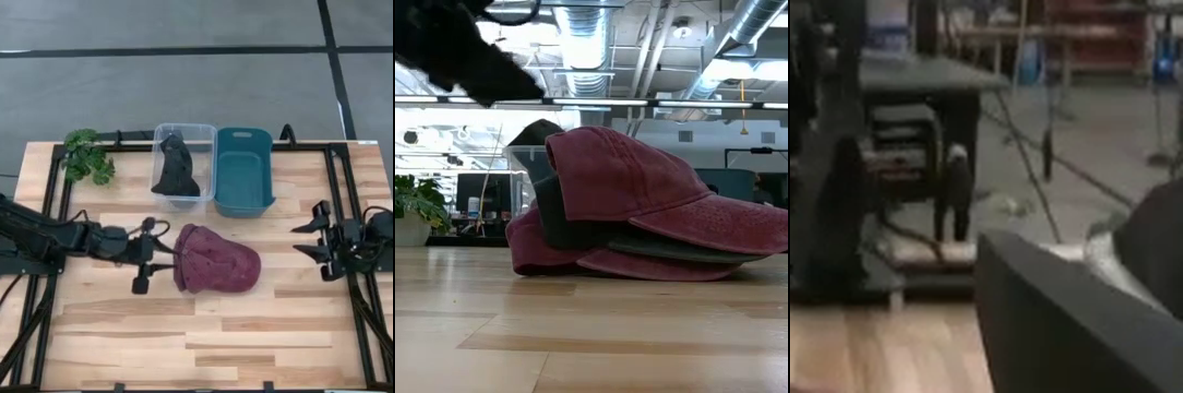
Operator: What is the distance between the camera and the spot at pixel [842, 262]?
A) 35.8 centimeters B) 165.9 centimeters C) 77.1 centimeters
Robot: C
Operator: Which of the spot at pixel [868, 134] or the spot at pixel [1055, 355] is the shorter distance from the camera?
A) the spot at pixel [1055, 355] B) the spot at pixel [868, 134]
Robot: A
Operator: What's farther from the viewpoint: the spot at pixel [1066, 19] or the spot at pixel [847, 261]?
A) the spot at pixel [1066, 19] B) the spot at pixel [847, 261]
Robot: A
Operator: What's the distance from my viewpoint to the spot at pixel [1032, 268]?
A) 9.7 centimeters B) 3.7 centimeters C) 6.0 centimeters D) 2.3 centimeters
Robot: A
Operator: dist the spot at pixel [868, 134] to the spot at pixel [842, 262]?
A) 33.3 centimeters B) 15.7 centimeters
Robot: A
